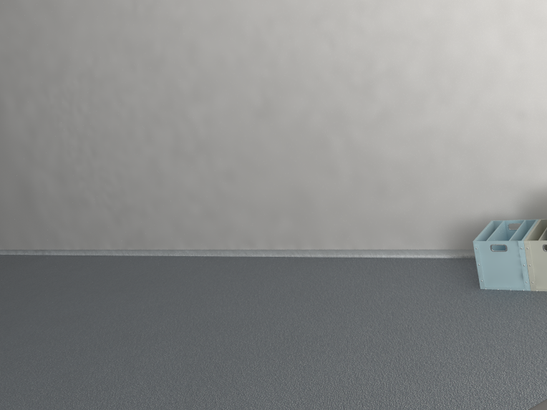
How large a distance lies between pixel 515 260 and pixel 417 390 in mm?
737

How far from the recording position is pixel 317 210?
3.17m

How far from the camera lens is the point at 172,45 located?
338 centimetres

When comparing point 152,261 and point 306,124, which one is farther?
point 152,261

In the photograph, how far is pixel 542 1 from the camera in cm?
231

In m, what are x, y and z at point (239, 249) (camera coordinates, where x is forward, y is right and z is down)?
(3.55, -0.19, 0.25)

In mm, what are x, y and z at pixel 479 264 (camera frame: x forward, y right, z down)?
(2396, 777, 224)

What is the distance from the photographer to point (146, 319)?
9.50 feet

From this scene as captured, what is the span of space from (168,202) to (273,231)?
2.46ft

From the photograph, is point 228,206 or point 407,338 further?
point 228,206

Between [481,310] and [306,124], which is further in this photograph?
[306,124]

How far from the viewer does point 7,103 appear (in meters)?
4.37

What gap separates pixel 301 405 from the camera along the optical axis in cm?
191

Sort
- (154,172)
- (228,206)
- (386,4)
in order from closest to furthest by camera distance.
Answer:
(386,4)
(228,206)
(154,172)

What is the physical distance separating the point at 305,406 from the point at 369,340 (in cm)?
42

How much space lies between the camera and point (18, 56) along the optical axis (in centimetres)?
415

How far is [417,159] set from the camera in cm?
278

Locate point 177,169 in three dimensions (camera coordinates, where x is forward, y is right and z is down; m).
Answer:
(3.64, -0.55, -0.21)

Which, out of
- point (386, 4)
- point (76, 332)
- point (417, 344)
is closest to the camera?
point (417, 344)

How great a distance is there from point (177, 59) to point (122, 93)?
503 mm

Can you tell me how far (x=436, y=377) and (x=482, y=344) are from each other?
0.76 feet

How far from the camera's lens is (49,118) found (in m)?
4.16

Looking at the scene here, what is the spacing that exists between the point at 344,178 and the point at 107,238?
1.88m
